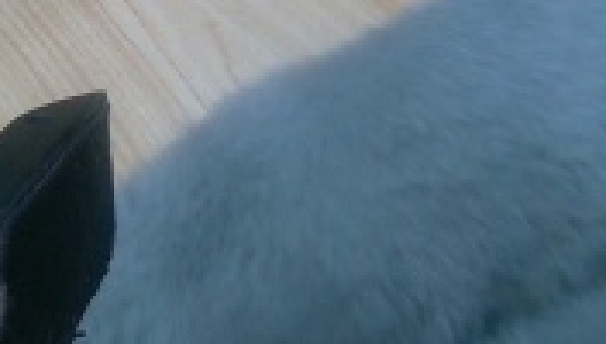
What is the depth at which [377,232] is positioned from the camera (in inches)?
6.25

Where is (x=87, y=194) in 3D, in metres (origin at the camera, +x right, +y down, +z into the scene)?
(-0.027, 0.003, 0.093)

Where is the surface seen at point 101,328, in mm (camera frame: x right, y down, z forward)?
(-39, 30, 145)

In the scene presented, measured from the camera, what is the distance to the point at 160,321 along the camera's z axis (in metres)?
0.146

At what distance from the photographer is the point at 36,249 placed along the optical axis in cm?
7.7

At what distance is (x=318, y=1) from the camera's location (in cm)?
21.5

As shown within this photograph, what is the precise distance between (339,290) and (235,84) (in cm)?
7.2

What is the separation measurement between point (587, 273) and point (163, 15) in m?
0.132

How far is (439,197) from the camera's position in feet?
0.534

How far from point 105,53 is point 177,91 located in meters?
0.026

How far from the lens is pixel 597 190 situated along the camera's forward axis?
6.47 inches

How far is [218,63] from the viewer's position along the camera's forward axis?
0.204 meters

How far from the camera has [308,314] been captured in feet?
0.498

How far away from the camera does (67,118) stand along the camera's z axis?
9.3 cm

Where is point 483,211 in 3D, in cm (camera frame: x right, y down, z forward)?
(3.9, 0.8, 16.2)

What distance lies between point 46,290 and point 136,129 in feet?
0.382
